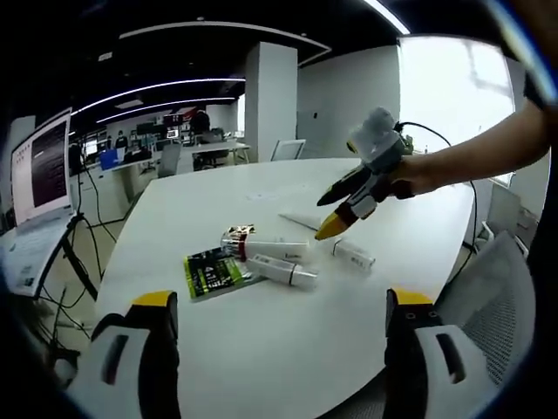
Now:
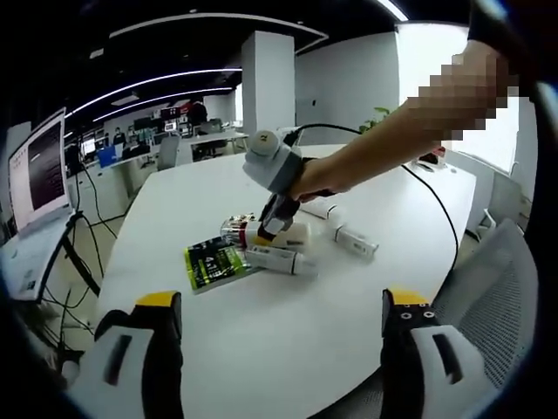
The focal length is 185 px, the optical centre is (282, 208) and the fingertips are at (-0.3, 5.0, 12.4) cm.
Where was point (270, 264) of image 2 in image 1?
[270, 274]
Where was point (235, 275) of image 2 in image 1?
[234, 285]
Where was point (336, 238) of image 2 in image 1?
[333, 252]
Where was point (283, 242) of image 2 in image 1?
[282, 254]
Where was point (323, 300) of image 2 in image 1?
[323, 310]
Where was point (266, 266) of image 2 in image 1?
[266, 275]
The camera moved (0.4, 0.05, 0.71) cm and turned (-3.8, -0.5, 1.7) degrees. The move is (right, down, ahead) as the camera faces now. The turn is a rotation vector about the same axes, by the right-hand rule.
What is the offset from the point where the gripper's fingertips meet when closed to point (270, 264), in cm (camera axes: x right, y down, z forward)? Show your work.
Match in image 1: (270, 274)
Lens distortion: small
With the camera's turn undone = (270, 274) rotated by (3.8, 0.5, -1.7) degrees = (274, 261)
Parallax in x = 274 − 270 = 4 px, too small to triangulate
Depth ≈ 28.6 cm
Right of the camera ≈ -2.0 cm
Down from the camera ≈ 9.0 cm
Offset = (right, down, depth) − fingertips = (-2.0, 9.0, 28.6) − (-0.3, 5.0, 12.4) = (-1.7, 4.0, 16.2) cm
Between the fingers? no
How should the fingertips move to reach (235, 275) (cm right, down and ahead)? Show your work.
Match in image 1: (234, 285)
Lens distortion: small
With the camera's turn undone = (234, 285) rotated by (3.8, 0.5, -1.7) degrees = (239, 272)
Parallax in x = 239 − 235 = 4 px, too small to triangulate
Depth ≈ 27.9 cm
Right of the camera ≈ -7.6 cm
Down from the camera ≈ 10.8 cm
Offset = (right, down, depth) − fingertips = (-7.6, 10.8, 27.9) − (-0.3, 5.0, 12.4) = (-7.3, 5.8, 15.5) cm
Between the fingers? no
